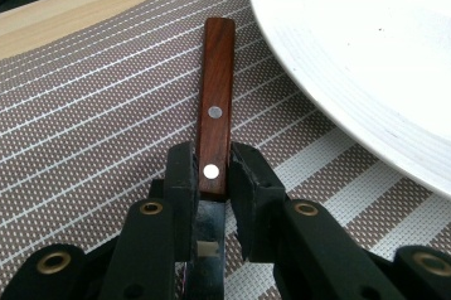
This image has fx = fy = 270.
The image puts the white plate @ (364,49) at a depth of 13.9cm.
The knife handle has a width of 1.2cm.
The distance between the lens and the striped placemat is 12.3cm.
The depth of the knife handle is 9.7cm.
